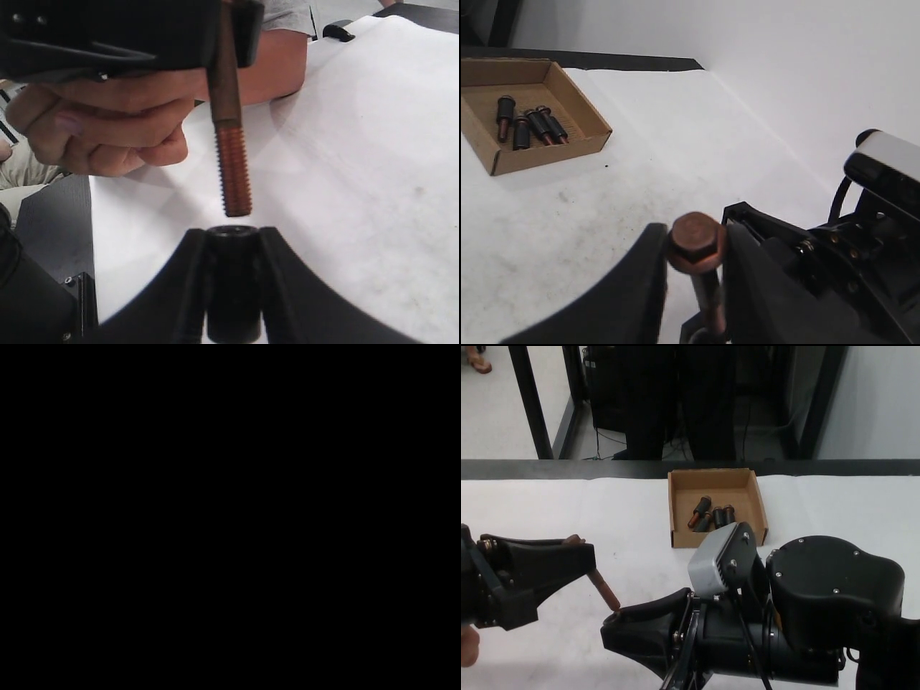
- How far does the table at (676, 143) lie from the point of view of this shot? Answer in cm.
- Estimated at 60.6 centimeters.
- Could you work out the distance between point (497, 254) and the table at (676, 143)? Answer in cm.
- That's roughly 33.5 centimeters.
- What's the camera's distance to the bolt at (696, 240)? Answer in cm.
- Roughly 10.0 centimeters from the viewpoint.
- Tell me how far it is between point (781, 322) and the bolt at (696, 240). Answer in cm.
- Around 3.9 centimeters, point to point.
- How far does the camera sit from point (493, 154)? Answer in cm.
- It's 36.6 centimeters away.
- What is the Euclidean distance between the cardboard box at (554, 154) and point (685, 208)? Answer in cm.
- Just about 18.9 centimeters.
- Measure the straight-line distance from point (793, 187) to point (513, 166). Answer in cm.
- That's roughly 49.9 centimeters.
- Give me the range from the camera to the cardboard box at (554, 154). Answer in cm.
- Maybe 42.6 centimeters.
